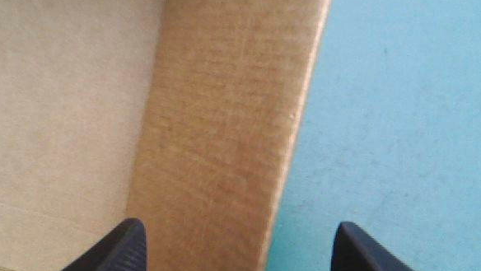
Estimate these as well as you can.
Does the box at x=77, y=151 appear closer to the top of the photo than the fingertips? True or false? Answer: true
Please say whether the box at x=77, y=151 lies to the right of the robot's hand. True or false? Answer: false
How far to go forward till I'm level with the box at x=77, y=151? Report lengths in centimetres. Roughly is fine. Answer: 12
